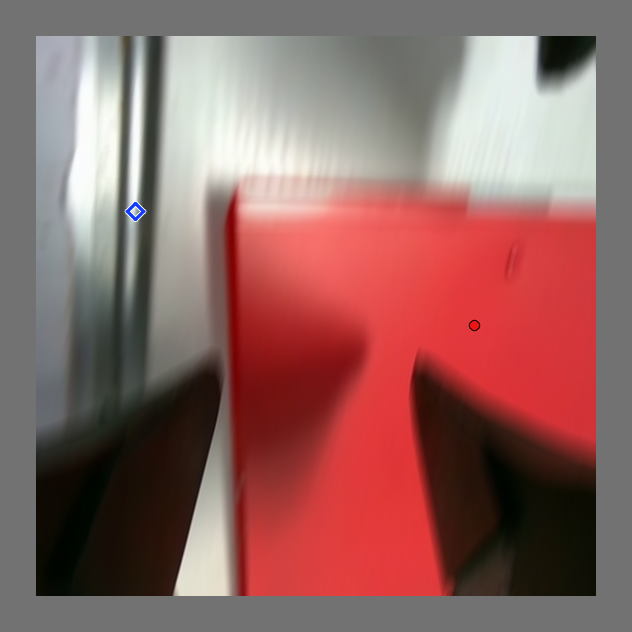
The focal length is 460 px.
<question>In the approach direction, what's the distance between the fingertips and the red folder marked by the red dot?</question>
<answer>Along the gripper's pointing direction, the red folder marked by the red dot lies ahead of the fingertips by 3.6 centimetres.</answer>
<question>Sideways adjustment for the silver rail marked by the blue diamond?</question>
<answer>The lateral shift required before the jaws line up with the silver rail marked by the blue diamond is 5.6 centimetres to the left.</answer>
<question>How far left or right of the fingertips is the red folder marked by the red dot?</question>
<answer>The lateral offset of the red folder marked by the red dot from the gripper fingertips is 6.4 centimetres to the right.</answer>
